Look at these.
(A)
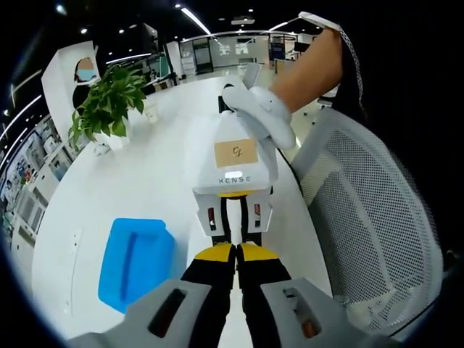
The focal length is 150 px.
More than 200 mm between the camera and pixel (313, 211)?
Yes
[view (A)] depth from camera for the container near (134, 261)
About 206 mm
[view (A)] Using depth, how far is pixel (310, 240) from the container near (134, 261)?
About 316 mm
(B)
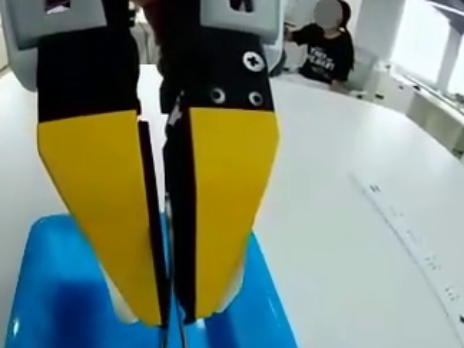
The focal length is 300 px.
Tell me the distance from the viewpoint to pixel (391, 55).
About 3617 mm
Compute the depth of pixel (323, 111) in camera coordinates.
About 610 mm
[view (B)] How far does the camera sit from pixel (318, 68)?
About 1990 mm
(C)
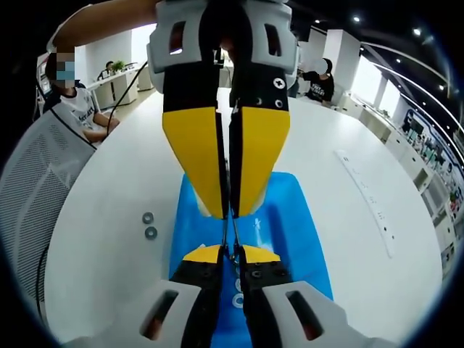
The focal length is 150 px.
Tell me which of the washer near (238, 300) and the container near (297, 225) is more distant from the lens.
The container
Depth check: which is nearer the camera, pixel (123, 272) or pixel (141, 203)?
Pixel (123, 272)
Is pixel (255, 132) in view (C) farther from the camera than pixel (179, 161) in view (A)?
No
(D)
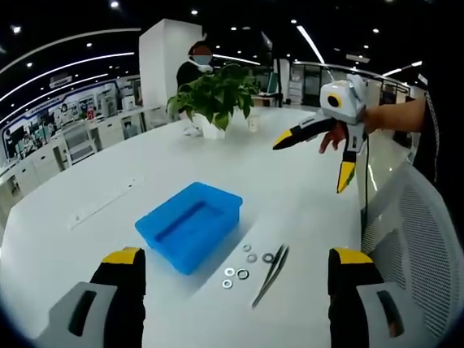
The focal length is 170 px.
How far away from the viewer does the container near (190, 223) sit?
About 326 mm
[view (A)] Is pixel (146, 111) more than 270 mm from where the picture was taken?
Yes
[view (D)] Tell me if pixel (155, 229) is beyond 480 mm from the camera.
No
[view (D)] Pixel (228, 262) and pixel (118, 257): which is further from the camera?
Pixel (228, 262)
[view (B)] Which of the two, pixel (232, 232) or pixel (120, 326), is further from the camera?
Pixel (120, 326)
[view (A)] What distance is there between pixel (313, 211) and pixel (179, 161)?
About 359 mm
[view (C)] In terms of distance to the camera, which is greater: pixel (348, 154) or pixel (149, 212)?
Pixel (348, 154)
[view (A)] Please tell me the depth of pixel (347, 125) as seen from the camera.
About 207 mm
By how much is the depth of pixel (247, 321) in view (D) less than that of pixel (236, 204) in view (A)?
128 mm
